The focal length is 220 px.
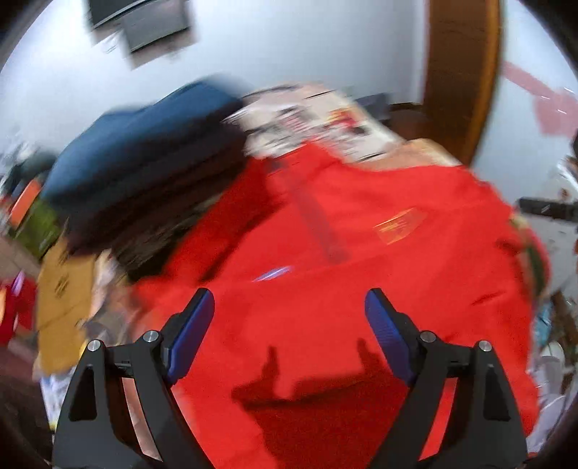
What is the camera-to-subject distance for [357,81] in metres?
1.389

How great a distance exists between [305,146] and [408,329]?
35.7 cm

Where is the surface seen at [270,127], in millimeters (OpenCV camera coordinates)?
(-50, -287, 551)

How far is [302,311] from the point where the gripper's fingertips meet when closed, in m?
0.121

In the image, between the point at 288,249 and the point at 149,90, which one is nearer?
the point at 288,249

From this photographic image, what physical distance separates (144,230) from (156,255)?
90 mm

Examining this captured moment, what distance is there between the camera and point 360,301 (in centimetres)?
23.6

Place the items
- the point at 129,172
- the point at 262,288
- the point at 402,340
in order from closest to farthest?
the point at 402,340 < the point at 129,172 < the point at 262,288

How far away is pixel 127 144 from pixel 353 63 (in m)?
1.758

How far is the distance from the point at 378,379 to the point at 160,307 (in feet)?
0.891

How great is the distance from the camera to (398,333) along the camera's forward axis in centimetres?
7.1

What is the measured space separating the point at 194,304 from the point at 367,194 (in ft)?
1.027

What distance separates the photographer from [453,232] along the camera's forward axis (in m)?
0.245

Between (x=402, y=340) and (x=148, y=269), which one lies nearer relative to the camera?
(x=402, y=340)

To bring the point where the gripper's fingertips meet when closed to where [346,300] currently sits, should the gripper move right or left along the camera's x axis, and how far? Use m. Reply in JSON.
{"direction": "right", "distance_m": 0.066}

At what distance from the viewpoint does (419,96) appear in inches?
62.22

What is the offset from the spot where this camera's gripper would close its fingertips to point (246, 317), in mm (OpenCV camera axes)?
(-49, 63, 111)

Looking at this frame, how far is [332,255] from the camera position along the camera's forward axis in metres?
0.281

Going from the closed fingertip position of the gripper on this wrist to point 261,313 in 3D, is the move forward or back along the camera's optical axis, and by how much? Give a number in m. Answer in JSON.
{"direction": "forward", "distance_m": 0.112}

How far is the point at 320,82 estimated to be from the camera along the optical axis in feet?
4.283

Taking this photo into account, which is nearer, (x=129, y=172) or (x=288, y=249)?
(x=129, y=172)

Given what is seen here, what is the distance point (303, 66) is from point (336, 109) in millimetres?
924

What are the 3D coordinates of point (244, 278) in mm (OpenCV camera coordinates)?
(-56, 57, 273)

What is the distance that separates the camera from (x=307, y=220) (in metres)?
0.314

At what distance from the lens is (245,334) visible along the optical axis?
0.231 meters

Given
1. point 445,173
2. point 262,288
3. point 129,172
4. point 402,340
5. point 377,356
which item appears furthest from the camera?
point 445,173

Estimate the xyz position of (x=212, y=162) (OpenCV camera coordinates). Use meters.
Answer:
(-0.083, -0.077, 0.223)
